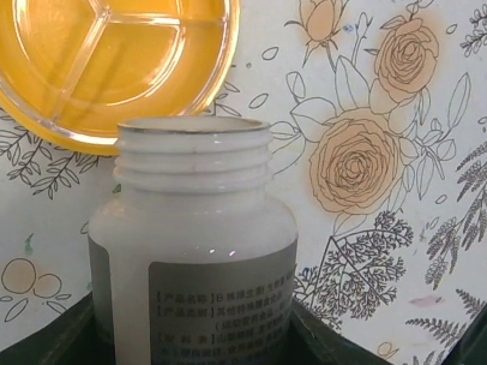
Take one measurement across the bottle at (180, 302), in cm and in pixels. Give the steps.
True span ≈ 4.6 cm
Opposite edges: (94, 302), (290, 302)
Apparent span = 290 - 94 = 196 px
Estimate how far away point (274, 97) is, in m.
0.160
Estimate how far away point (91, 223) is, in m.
0.106
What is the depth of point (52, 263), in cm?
15.9
